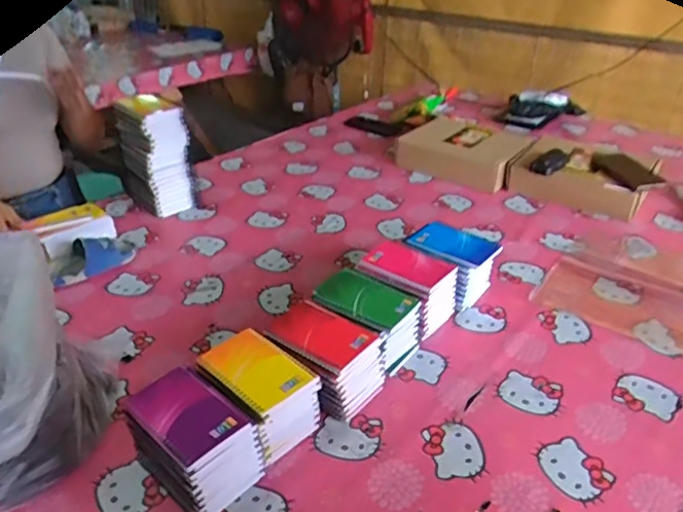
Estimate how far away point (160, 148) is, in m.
1.181
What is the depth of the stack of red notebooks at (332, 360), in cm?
77.2
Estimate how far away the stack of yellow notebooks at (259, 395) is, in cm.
71.6
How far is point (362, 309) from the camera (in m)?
0.801
